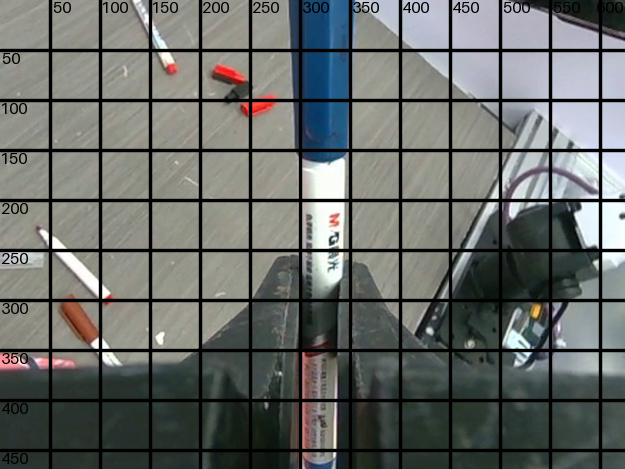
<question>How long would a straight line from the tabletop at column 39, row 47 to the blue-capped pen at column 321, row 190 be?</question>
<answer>52.4 cm.</answer>
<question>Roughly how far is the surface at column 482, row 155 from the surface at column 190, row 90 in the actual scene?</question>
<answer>37.8 cm.</answer>
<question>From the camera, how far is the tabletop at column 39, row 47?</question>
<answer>53.4 cm.</answer>
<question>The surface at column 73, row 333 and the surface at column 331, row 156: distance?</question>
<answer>39.9 cm.</answer>
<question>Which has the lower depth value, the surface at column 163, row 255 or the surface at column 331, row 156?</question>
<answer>The surface at column 331, row 156.</answer>
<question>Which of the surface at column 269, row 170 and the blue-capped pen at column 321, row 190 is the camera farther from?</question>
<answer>The surface at column 269, row 170.</answer>
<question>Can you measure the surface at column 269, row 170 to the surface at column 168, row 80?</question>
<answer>14.1 cm.</answer>
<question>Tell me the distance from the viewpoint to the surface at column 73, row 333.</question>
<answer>44.8 cm.</answer>
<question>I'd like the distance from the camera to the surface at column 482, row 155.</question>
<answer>72.1 cm.</answer>
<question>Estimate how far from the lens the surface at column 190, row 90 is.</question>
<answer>58.4 cm.</answer>
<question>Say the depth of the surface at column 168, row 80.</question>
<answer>57.7 cm.</answer>
